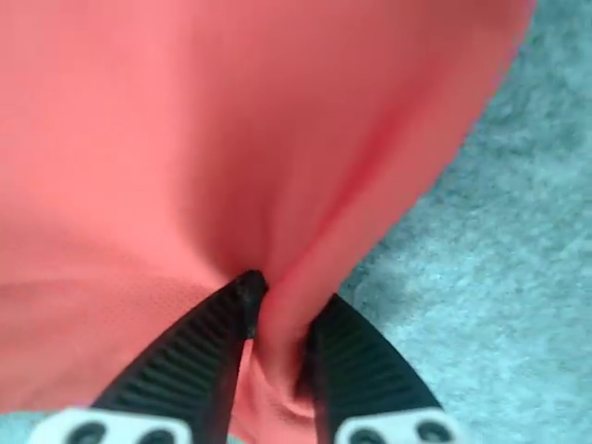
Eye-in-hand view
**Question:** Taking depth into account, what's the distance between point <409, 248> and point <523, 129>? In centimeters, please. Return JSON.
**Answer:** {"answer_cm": 4.2}

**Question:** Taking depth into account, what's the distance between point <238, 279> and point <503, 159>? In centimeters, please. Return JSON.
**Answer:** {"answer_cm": 7.9}

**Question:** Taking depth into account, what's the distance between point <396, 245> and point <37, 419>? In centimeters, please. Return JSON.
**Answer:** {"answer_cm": 13.8}

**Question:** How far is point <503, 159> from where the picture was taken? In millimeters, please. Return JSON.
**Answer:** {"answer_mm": 105}

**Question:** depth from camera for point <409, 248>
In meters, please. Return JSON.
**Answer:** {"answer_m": 0.119}

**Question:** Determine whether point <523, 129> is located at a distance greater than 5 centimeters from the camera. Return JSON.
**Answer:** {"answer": true}

